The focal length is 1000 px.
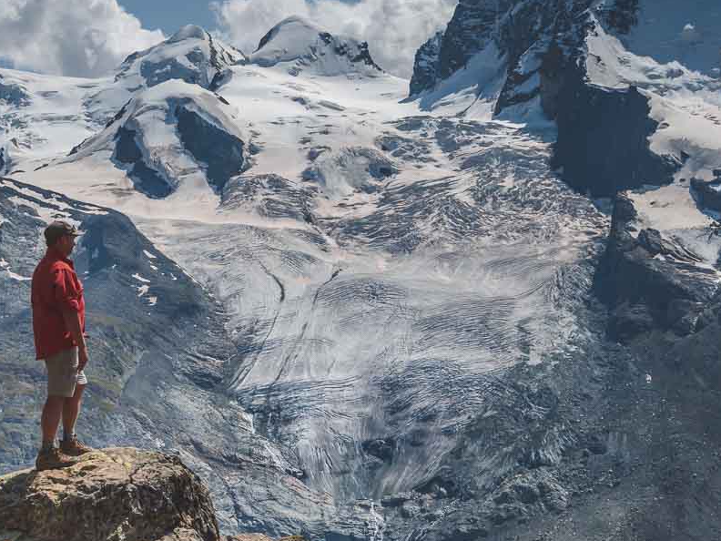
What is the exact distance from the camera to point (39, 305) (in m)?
18.3

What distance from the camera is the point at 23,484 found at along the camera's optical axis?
17.9 metres

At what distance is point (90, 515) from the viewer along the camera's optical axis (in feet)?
56.7

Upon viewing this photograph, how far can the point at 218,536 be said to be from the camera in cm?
2018

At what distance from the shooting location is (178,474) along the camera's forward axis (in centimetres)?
1910

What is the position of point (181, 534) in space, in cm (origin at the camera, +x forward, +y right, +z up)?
(1850, -339, -499)

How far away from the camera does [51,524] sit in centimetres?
1720

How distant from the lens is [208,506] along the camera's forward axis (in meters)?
20.0

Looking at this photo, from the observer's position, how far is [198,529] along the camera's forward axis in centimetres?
1920

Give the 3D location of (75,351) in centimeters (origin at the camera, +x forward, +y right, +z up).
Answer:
(1836, -535, -152)

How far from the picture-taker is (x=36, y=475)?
1805 cm

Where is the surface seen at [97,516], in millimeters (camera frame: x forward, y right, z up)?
(17304, -4664, -4377)
